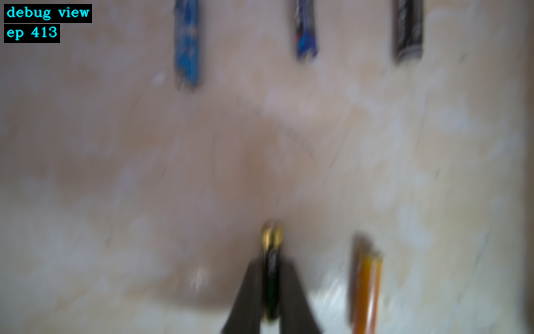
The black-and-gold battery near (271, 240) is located 0.017 meters from the end effector's fingertips.
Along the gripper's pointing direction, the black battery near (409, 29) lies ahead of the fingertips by 0.044 meters.
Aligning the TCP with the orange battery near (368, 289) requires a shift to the right.
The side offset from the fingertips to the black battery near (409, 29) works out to 0.066 meters right.
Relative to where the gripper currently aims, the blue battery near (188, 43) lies 0.038 meters left and 0.096 meters up.
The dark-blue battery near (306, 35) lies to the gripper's right.
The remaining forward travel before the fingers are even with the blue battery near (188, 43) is 0.039 meters.
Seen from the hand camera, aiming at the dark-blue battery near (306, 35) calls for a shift up.
